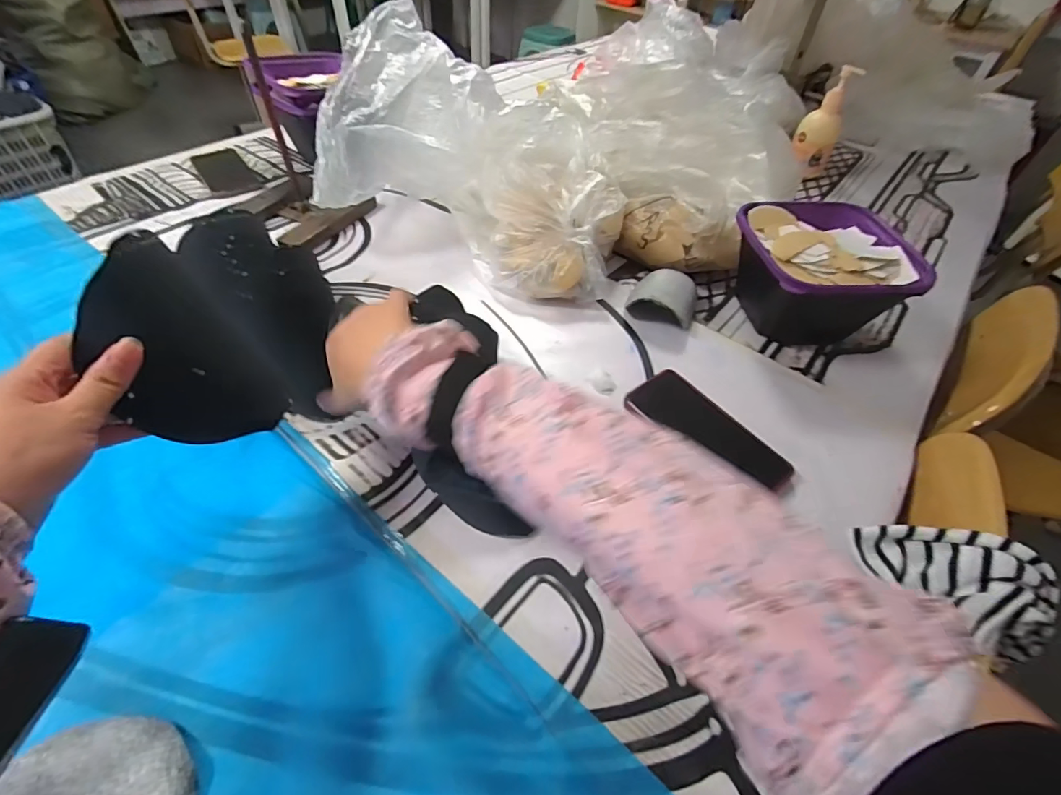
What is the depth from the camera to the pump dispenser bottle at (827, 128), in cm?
85.0
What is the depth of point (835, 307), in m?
0.530
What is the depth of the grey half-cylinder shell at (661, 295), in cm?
61.2
